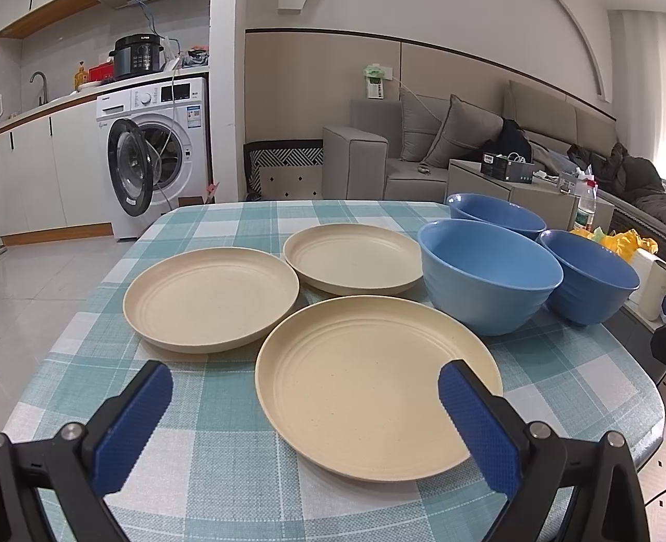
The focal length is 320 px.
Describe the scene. Three beige plates and three blue bowls sit on a table covered with a blue-green and white checked cloth, with two gripper arms with blue pads in the foreground. Behind the table are a grey sofa with cushions and a white front-loading washing machine with its door open. The room looks like a home living area joined to a kitchen.
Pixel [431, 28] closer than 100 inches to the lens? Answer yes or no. Yes.
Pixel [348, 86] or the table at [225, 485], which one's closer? The table at [225, 485].
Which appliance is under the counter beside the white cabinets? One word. Washer
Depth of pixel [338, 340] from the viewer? 11.6 inches.
